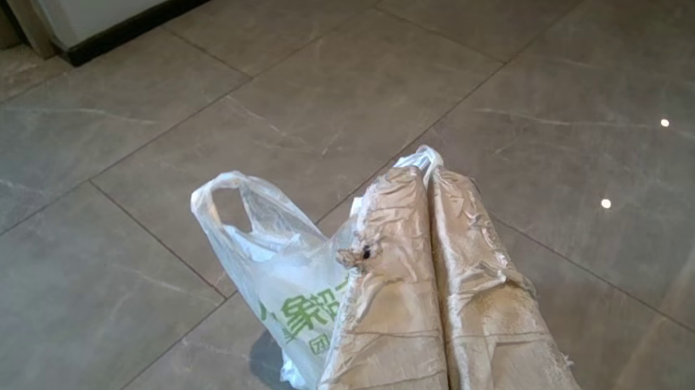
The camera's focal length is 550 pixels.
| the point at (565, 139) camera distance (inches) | 43.0 |
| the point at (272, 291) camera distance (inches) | 24.5 |
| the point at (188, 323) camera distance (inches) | 33.4 |
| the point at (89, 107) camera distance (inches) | 48.7 |
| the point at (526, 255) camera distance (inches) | 35.5 |
